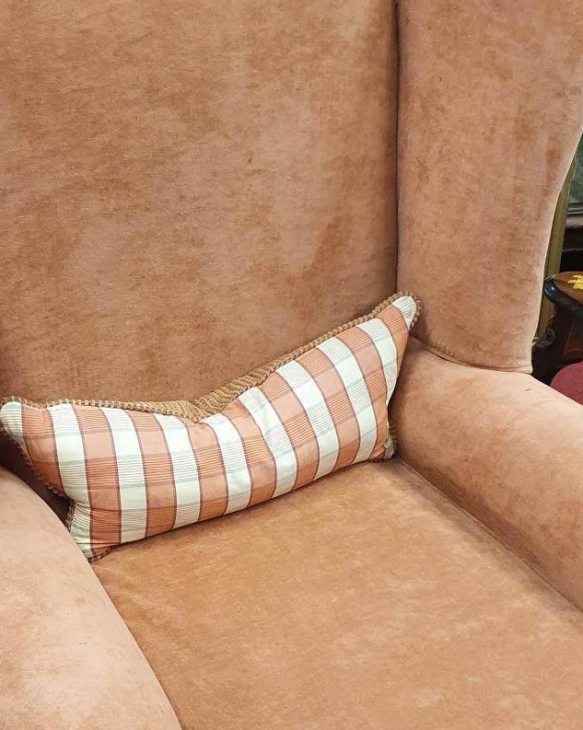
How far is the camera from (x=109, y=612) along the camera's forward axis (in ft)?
3.33

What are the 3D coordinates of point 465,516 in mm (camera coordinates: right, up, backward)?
(220, -192, -1358)

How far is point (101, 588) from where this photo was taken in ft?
3.55

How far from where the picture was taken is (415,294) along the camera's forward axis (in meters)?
1.47

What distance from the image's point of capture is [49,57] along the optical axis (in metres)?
1.17

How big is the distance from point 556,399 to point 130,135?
61 cm

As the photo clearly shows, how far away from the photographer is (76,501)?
47.5 inches

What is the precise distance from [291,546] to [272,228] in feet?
1.30

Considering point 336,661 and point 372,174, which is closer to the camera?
point 336,661

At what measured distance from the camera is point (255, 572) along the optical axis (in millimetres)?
1230

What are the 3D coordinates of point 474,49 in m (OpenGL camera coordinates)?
(0.21, 0.37, -1.33)

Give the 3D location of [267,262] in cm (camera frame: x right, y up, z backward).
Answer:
(-3, 13, -138)

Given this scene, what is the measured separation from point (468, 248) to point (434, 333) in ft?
0.44

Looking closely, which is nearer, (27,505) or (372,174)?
(27,505)

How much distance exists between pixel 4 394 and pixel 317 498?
1.35 ft

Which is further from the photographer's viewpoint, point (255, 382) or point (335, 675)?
point (255, 382)

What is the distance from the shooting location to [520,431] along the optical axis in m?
1.30

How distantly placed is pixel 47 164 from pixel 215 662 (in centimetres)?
57

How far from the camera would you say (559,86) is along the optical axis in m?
1.29

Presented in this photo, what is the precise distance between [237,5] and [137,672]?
76cm

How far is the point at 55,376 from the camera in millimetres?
1264
